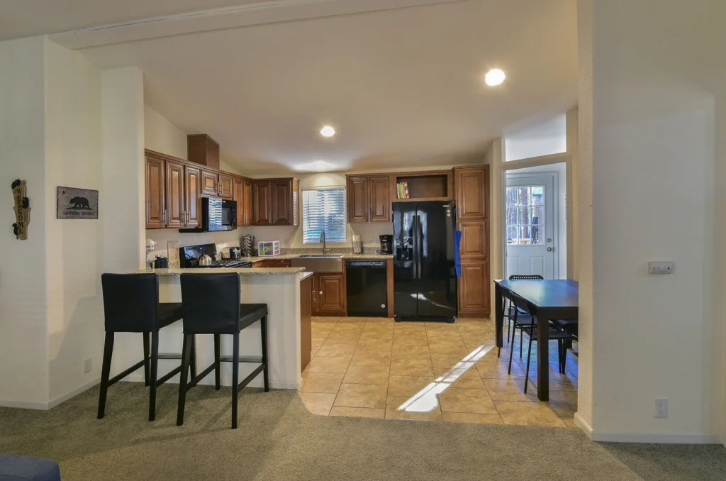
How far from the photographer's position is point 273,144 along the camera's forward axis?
4.45m

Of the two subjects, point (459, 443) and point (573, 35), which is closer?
point (459, 443)

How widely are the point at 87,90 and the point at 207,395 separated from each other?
2.65 metres

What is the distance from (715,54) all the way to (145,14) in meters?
3.54

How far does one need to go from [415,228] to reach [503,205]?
1.16 m

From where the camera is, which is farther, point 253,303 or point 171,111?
point 171,111

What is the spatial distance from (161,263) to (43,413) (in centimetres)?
143

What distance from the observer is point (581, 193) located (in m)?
2.04

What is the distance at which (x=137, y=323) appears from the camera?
7.26 feet

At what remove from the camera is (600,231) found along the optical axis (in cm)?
193

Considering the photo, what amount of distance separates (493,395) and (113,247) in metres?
3.31

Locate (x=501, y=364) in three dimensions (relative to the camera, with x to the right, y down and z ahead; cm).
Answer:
(129, 115, 308)

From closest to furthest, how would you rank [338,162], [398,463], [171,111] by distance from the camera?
[398,463] → [171,111] → [338,162]

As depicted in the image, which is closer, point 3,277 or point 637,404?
point 637,404

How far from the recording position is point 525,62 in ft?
9.21

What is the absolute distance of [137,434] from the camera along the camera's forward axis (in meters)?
2.05

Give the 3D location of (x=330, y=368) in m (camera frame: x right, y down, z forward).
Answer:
(-0.30, 1.18, 3.04)

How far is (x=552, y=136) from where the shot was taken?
13.7ft

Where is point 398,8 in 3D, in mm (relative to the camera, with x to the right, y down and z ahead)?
(244, -1612, 2299)

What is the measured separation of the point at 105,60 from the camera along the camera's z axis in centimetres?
273

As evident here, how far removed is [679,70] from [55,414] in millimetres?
4503

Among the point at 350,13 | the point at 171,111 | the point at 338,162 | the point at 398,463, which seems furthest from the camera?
the point at 338,162

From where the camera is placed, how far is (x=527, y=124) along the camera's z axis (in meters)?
3.81
